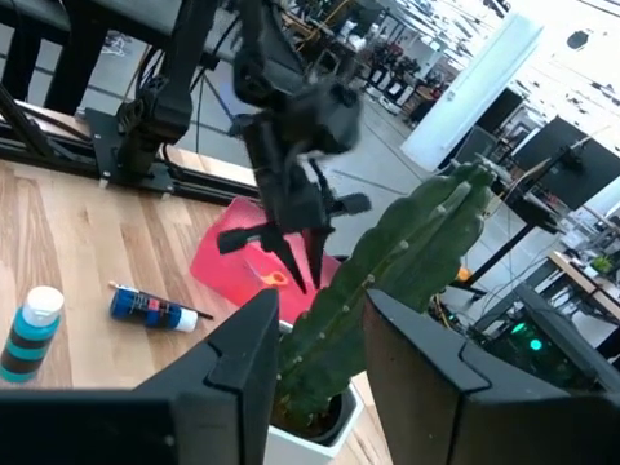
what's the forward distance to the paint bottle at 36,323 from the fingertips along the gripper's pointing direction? 20.2 cm or so.
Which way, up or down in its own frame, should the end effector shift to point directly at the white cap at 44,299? The gripper should go down.
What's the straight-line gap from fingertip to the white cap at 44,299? That's about 31.7 cm.
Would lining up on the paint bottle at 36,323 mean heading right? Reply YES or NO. NO
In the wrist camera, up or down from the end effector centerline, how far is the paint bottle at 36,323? That's 13.5 cm down, gripper frame.
